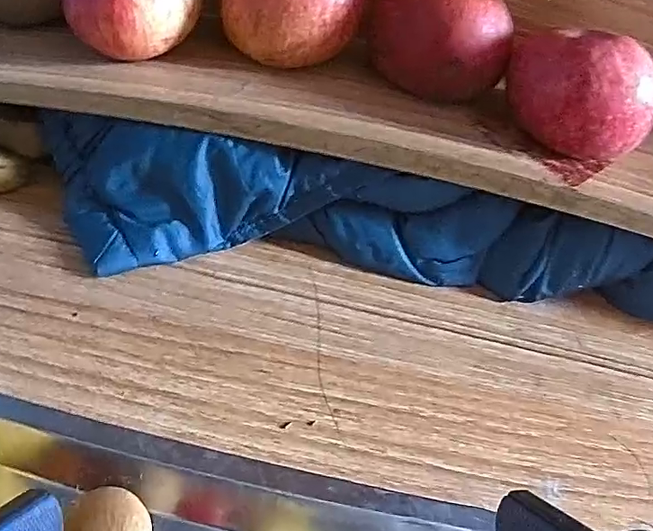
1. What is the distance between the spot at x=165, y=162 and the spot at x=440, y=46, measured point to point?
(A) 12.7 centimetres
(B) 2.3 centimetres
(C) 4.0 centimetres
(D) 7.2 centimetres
(A)
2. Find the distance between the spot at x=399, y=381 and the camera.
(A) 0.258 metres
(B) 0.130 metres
(A)
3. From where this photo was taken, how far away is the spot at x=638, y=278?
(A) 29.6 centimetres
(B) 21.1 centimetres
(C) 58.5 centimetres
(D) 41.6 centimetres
(A)
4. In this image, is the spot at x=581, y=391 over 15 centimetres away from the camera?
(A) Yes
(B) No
(A)
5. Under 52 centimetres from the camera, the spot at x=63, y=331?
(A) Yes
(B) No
(A)
